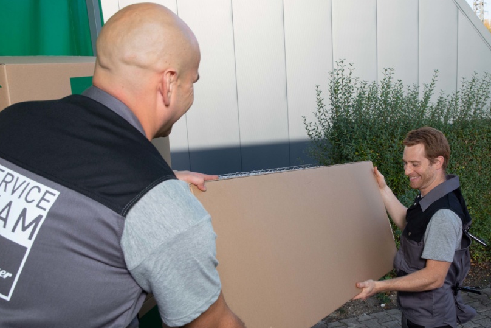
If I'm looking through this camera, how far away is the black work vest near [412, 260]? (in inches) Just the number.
114.7
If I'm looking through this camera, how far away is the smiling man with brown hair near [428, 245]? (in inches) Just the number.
109.7
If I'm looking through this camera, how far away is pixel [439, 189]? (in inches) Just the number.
112.5
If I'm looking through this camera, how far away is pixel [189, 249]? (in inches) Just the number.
64.6
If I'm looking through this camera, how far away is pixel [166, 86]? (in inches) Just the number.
70.1
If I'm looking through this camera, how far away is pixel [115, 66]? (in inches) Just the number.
68.9
